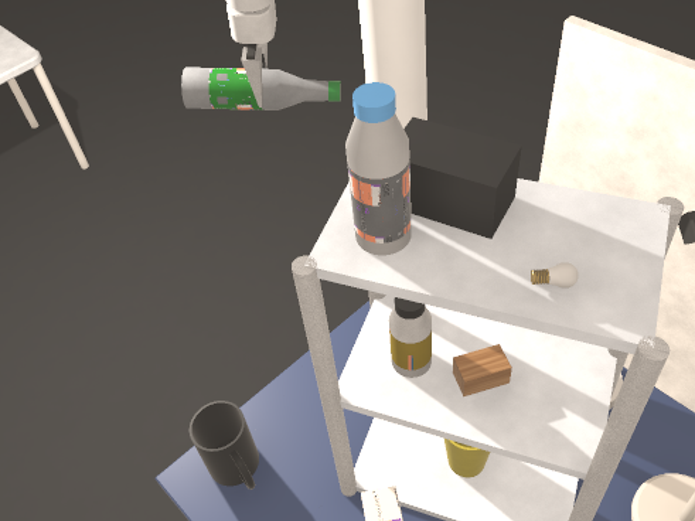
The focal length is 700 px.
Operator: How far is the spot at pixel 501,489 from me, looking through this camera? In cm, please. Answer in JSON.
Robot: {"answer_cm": 88}
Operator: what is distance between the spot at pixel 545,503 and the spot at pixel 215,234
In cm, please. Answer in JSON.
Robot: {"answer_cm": 160}
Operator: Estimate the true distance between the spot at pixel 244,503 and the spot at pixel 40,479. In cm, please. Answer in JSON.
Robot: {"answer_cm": 107}
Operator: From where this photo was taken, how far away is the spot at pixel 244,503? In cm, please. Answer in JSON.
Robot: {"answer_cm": 91}
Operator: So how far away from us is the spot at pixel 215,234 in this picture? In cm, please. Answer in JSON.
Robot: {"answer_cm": 226}
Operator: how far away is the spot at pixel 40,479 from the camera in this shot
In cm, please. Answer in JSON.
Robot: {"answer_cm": 174}
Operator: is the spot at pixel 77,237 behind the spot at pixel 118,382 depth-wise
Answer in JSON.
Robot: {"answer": true}
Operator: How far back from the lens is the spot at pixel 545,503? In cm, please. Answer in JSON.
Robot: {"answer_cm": 86}
